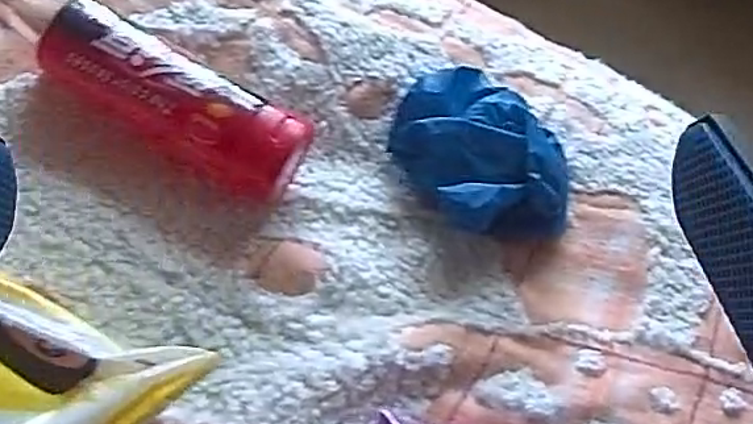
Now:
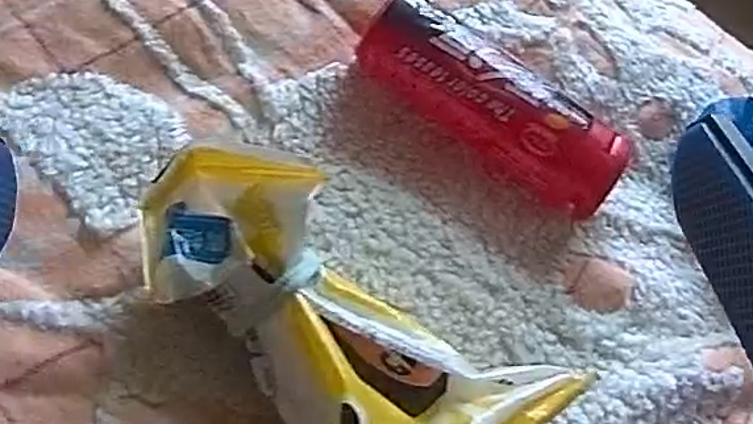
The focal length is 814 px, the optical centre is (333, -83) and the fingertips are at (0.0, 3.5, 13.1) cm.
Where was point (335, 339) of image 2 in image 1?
out of view
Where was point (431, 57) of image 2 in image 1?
[94, 59]
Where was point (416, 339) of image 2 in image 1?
[54, 321]
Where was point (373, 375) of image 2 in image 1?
[19, 357]
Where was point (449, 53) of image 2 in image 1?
[111, 53]
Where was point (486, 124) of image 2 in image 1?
[153, 118]
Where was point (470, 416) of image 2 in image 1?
[96, 393]
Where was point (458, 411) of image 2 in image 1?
[89, 389]
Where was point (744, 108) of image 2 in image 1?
[452, 78]
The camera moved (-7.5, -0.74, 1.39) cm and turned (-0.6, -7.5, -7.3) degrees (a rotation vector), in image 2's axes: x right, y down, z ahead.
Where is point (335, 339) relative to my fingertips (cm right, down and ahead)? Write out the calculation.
Same point in image 1: out of view, so can't triangulate
Depth ≈ 15.8 cm
Right of the camera ≈ 0.0 cm
Down from the camera ≈ 9.1 cm
From the fingertips = (right, down, depth) − fingertips = (0.0, 9.1, 15.8) − (0.0, 3.5, 13.1) = (0.0, 5.6, 2.7) cm
Would closing now pinch that exact spot? no
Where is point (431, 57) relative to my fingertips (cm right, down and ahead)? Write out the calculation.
Same point in image 1: (94, 59)
Lens distortion: small
Corrected for the turn = (94, 59) rotated by (0.6, 7.5, 7.3) degrees = (191, 22)
Disparity in x = 191 − 431 = -240 px
Pixels from centre = 191 − 333 = -142 px
Depth = (focal length × move right − pixels from centre × move ahead) ÷ disparity = (814 × (-7.5) − (-142) × 1.39) ÷ (-240) = (-6105 − (-197.38)) ÷ (-240) = -5907.62 ÷ (-240) = 24.6 cm
Right of the camera = (x − centre x) × depth ÷ focal length = (431 − 333) × 24.6 ÷ 814 = 3.0 cm
Down from the camera = (y − centre y) × depth ÷ focal length = (57 − (-83)) × 24.6 ÷ 814 = 4.2 cm
From the fingertips = (right, down, depth) − fingertips = (3.0, 4.2, 24.6) − (0.0, 3.5, 13.1) = (3.0, 0.7, 11.5) cm
Would closing now pinch that exact spot? no
